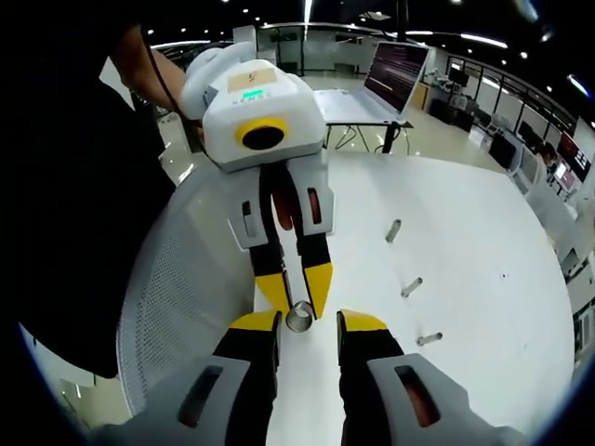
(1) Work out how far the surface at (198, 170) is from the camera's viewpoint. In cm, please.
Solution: 27.6 cm
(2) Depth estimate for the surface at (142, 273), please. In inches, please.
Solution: 6.9 in
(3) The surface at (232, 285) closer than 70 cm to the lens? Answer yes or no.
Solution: yes
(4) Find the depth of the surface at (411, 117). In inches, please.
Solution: 123.0 in
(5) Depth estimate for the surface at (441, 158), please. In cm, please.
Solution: 209.6 cm
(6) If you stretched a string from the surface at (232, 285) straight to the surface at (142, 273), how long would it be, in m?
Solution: 0.175 m
